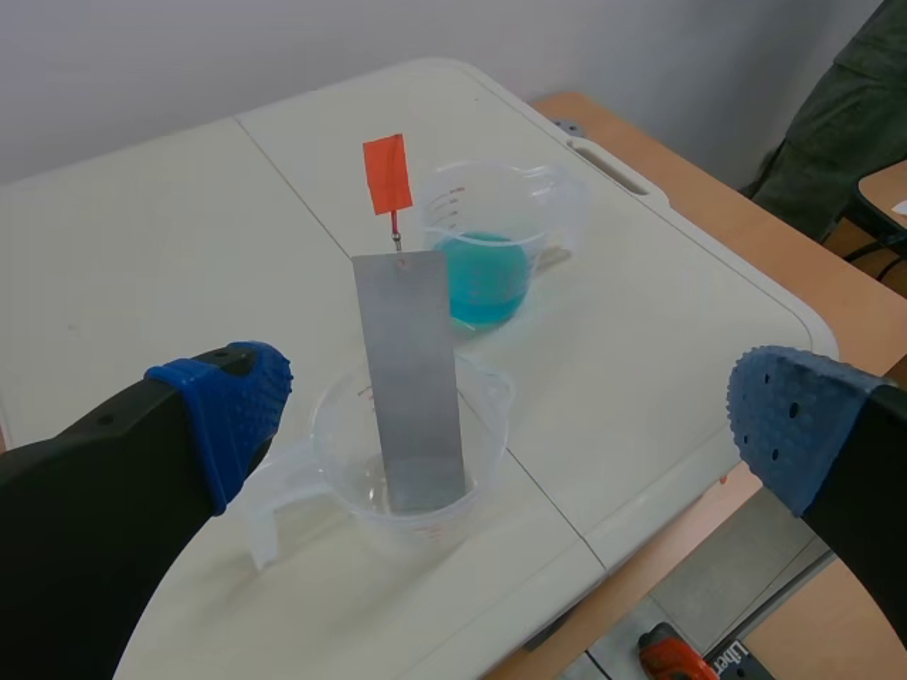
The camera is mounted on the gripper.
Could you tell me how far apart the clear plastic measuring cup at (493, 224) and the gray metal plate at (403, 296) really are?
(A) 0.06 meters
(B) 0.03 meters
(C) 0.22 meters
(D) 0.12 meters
(C)

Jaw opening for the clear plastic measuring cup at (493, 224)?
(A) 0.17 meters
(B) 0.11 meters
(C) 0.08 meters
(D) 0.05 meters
(B)

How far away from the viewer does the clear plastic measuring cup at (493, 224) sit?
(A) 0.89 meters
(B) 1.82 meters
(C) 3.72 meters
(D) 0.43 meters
(D)

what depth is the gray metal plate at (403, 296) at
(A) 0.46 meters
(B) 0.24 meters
(B)

